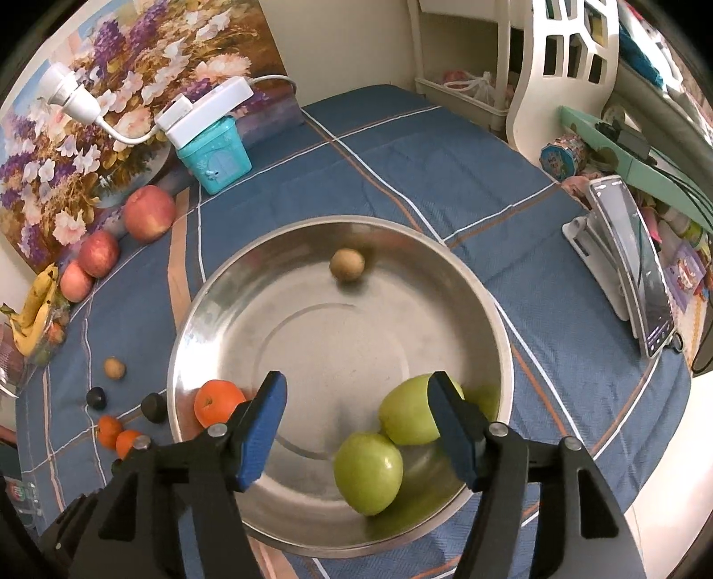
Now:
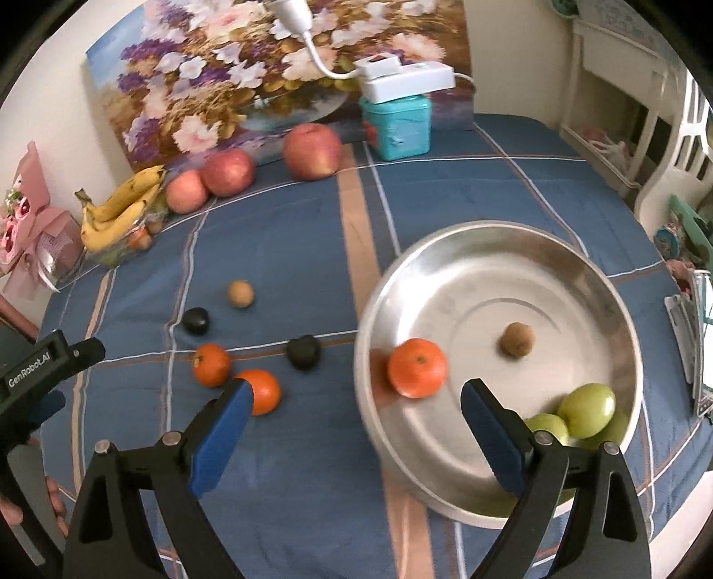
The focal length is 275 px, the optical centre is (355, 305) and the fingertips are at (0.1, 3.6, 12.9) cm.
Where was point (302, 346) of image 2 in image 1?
[147, 405]
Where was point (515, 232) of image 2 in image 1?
[302, 232]
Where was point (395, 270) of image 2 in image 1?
[186, 320]
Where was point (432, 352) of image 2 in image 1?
[220, 390]
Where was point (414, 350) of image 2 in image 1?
[205, 394]
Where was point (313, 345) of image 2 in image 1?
[156, 401]
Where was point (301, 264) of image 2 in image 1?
[147, 329]
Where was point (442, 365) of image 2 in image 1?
[236, 399]
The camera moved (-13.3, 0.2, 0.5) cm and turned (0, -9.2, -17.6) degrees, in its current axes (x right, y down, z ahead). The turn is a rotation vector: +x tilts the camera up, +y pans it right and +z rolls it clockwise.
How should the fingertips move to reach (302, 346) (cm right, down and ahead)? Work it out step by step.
Match in image 1: (147, 405)
Lens distortion: too large to triangulate
Estimated depth ≈ 20.7 cm
Right of the camera ≈ -4.1 cm
Down from the camera ≈ 3.2 cm
From the fingertips = (right, down, depth) - fingertips = (-4.1, 3.2, 20.7) - (0.1, 3.6, 12.9) = (-4.2, -0.4, 7.8) cm
Between the fingers? no
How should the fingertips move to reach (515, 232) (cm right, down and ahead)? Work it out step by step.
Match in image 1: (302, 232)
Lens distortion: too large to triangulate
Estimated depth ≈ 21.3 cm
Right of the camera ≈ 14.6 cm
Down from the camera ≈ -6.7 cm
From the fingertips = (right, down, depth) - fingertips = (14.6, -6.7, 21.3) - (0.1, 3.6, 12.9) = (14.5, -10.3, 8.4) cm
Between the fingers? no
